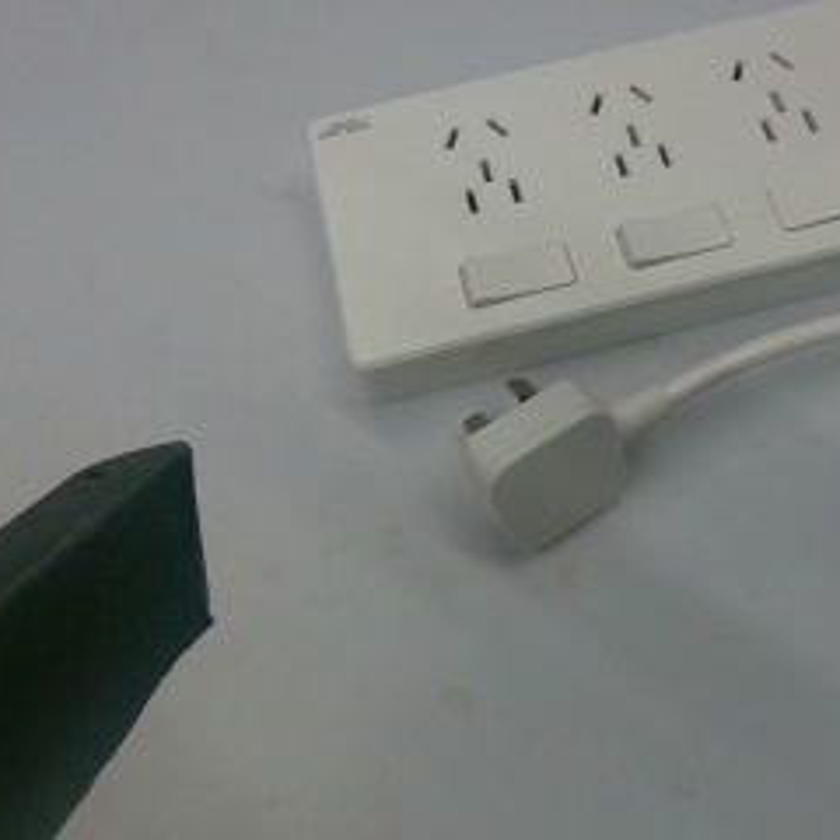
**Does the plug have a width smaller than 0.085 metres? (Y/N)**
Y

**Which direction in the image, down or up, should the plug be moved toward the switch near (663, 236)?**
up

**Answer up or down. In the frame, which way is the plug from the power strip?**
down

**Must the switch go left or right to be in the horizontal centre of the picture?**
left

